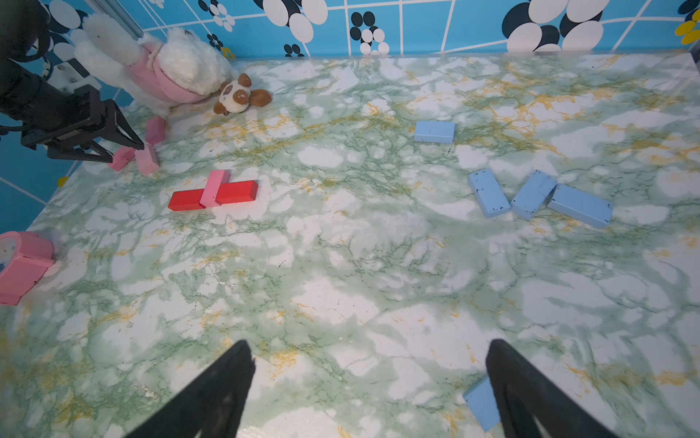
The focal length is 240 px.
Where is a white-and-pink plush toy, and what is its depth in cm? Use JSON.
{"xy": [181, 64], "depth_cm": 43.6}
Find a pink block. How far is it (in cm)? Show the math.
Pixel: (213, 187)
Opposite edges: (208, 207), (221, 170)
Apparent span = √((221 - 208)² + (207 - 170)²) = 39 px
Real span ≈ 6.4 cm
Depth = focal length · real span / apparent span = 240 · 6.4 / 39 = 39.4 cm
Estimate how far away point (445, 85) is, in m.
0.440
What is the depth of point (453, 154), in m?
0.374
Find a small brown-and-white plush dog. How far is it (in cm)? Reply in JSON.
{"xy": [237, 96], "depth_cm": 47.5}
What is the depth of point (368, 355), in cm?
27.5
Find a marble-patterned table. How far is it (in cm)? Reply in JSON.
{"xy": [340, 288], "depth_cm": 31.2}
